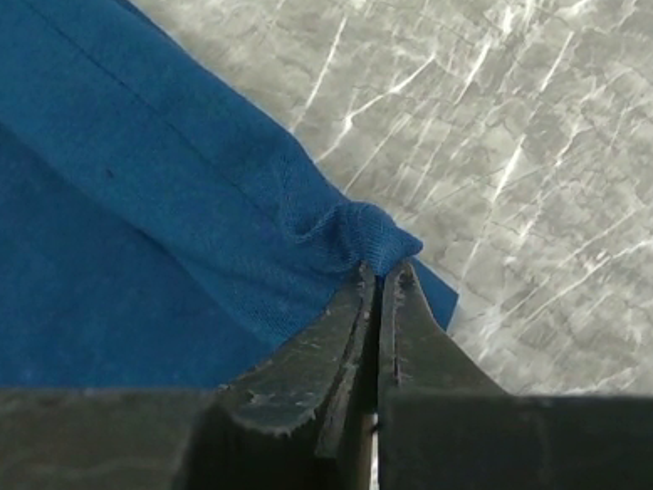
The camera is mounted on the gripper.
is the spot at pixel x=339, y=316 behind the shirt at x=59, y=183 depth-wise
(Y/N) N
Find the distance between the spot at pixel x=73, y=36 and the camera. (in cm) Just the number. 19.4
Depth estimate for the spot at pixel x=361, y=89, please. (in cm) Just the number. 22.0
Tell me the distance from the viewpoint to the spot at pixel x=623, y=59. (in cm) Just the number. 23.1
